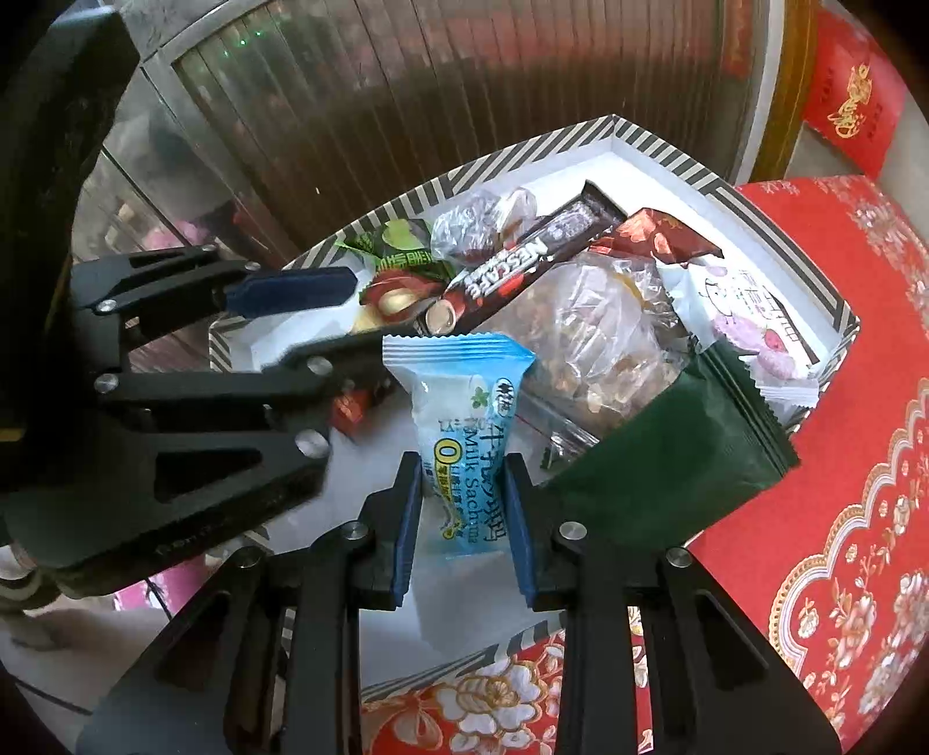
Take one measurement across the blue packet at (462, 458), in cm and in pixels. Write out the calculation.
True size ≈ 7.2 cm
Edges: (457, 336), (467, 554)
Size in the image = sqrt((467 - 457)^2 + (554 - 336)^2) = 218 px
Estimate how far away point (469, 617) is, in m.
0.128
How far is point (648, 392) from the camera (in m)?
0.102
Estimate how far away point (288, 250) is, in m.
0.343
